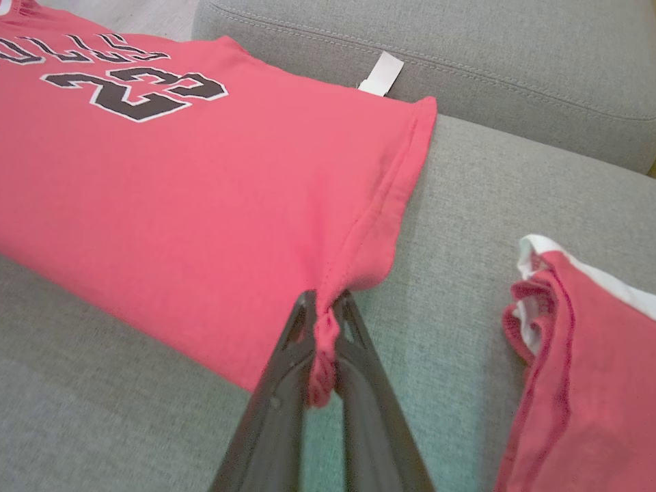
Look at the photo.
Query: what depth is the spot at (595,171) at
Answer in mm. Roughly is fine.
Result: 252 mm
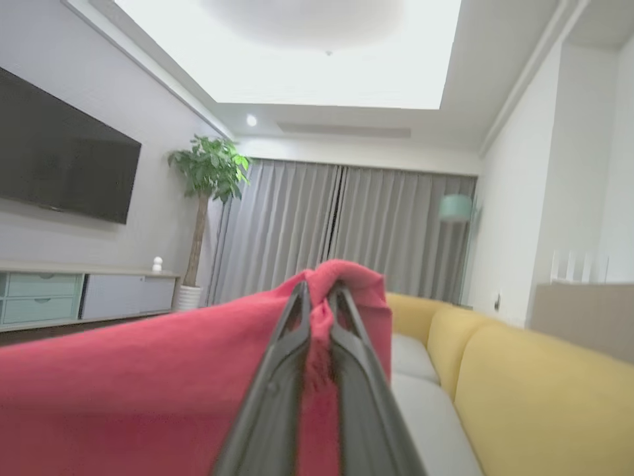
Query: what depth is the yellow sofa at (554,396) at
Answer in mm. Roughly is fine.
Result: 613 mm
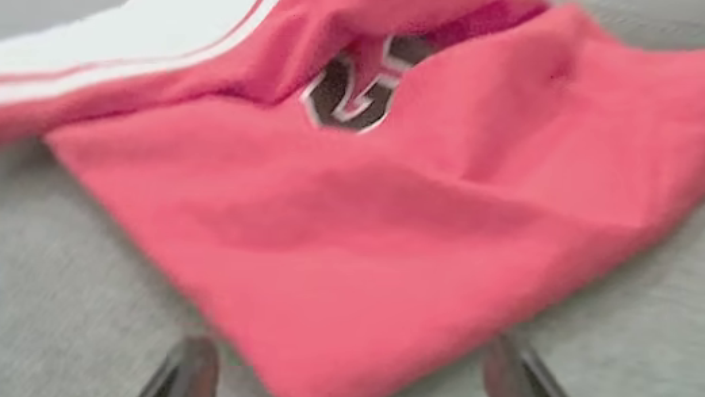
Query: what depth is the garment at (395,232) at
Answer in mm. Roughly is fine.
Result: 188 mm
